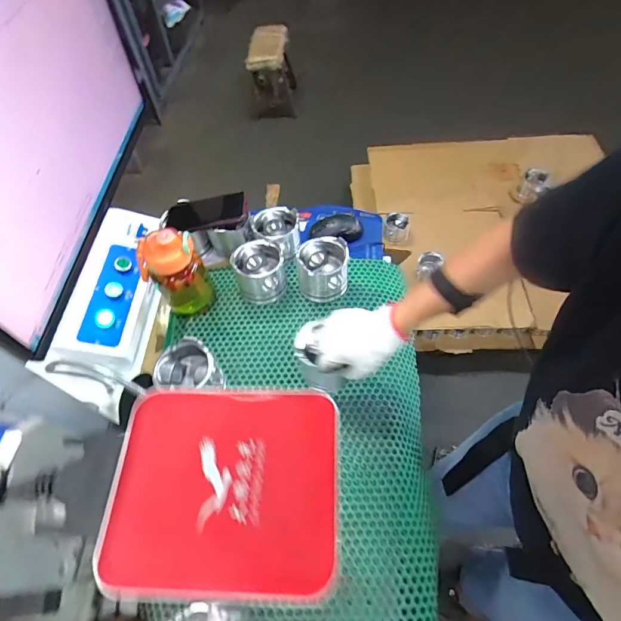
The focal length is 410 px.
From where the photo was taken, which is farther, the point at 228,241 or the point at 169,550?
the point at 228,241

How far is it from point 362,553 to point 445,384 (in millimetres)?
1049

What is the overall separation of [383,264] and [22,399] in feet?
2.069

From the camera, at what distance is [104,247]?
79.1 centimetres

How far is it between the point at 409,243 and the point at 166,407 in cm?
153.1

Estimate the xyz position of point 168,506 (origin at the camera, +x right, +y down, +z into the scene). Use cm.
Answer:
(-7.3, 10.1, 20.9)

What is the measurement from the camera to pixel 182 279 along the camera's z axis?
0.678 m

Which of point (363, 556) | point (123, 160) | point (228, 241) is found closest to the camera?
point (363, 556)

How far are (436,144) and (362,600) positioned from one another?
1863 mm

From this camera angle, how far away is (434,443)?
1373 mm

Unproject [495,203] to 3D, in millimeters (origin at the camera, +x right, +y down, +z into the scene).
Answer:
(805, -463, 1764)

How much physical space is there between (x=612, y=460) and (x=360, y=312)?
0.371 meters

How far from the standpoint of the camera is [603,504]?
10.03 inches

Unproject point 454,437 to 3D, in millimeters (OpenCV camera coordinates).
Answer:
(488, 429, 1373)

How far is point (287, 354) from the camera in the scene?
2.304 feet

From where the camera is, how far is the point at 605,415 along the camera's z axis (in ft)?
0.823

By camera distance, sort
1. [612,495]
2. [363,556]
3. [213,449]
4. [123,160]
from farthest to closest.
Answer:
[123,160] → [363,556] → [612,495] → [213,449]

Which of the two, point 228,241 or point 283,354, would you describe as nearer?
point 283,354

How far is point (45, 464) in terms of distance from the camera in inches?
10.09

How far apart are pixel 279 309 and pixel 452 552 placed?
95.0 centimetres

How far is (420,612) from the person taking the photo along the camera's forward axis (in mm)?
507

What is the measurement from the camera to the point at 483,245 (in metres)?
1.812
